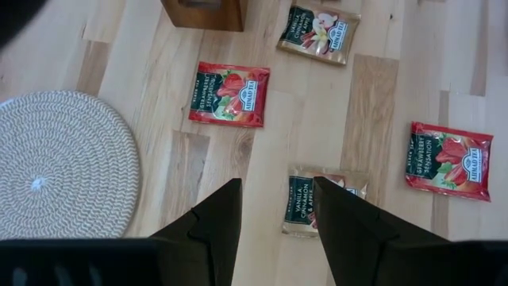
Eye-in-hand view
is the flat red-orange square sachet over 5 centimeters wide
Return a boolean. true
